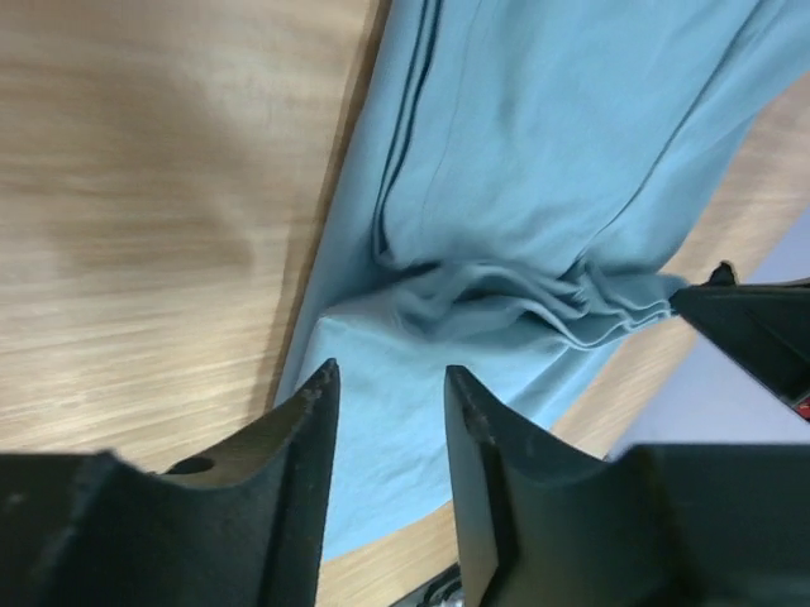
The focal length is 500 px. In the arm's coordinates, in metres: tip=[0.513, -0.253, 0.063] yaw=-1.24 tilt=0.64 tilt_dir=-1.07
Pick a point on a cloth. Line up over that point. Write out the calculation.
Cloth: pixel (541, 148)
Going straight down, the gripper lands at: (340, 308)
Error right in the picture ≈ 0.086 m
Error up in the picture ≈ 0.033 m
Picture right, in the arm's axes = (cos(yaw), sin(yaw)) = (cos(-1.24), sin(-1.24)) = (0.325, -0.946)
Picture up, in the arm's axes = (-sin(yaw), cos(yaw)) = (0.946, 0.325)
Move = error right × picture right + error up × picture up = 0.086 × (0.325, -0.946) + 0.033 × (0.946, 0.325) = (0.059, -0.071) m
Target = tip + move = (0.513, -0.253) + (0.059, -0.071) = (0.572, -0.324) m
Length of the move = √(0.059² + (-0.071)²) = 0.092 m
Lined up to begin with (within 0.02 m)? 0.092 ≥ 0.02, so no
